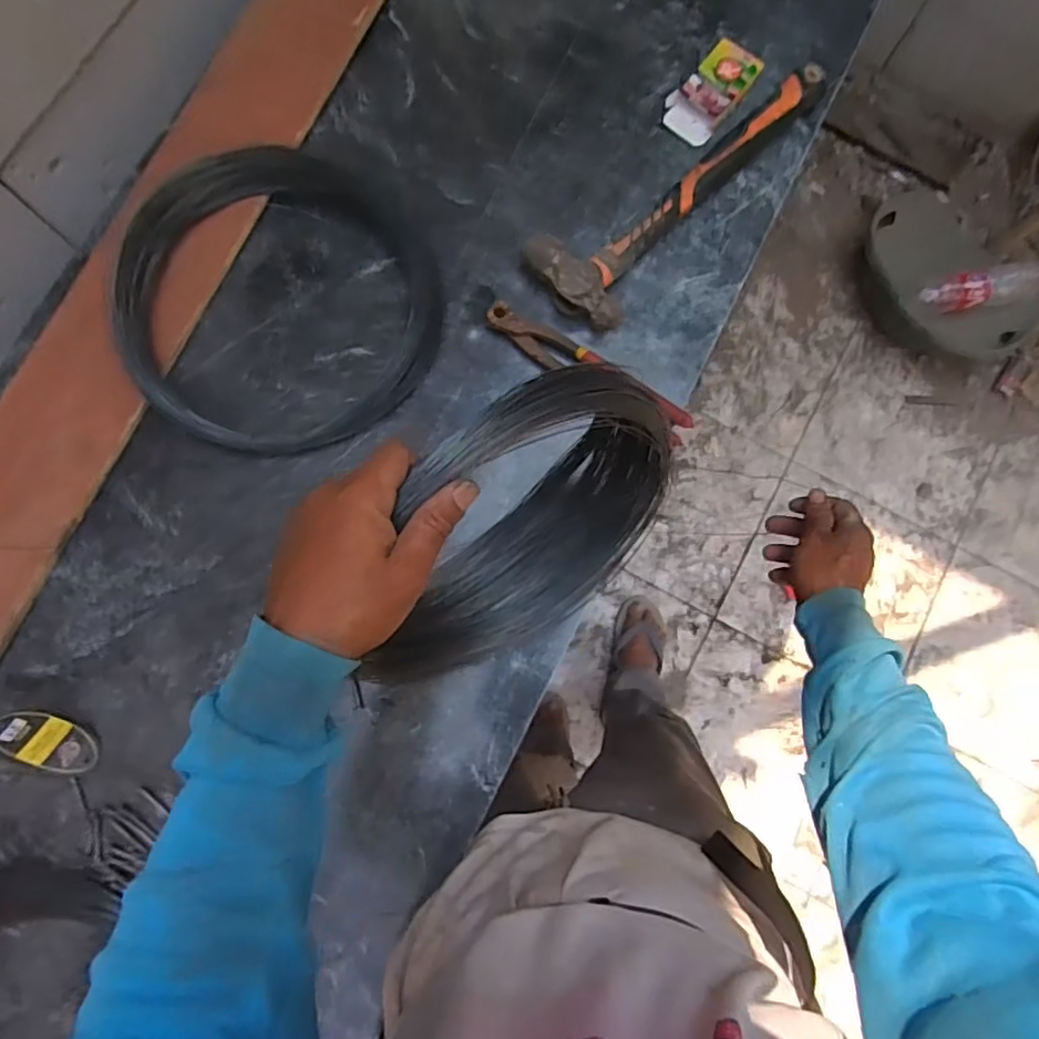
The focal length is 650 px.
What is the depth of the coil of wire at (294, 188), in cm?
62.0
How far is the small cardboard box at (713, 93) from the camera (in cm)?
68.4
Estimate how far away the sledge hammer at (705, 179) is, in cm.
65.6
